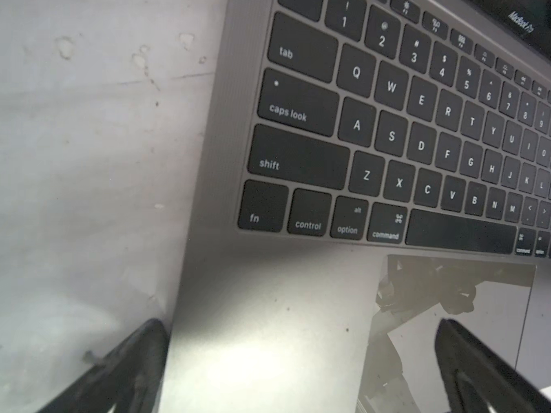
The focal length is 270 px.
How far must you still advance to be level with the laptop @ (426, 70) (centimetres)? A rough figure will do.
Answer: 7
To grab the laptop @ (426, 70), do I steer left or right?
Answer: right
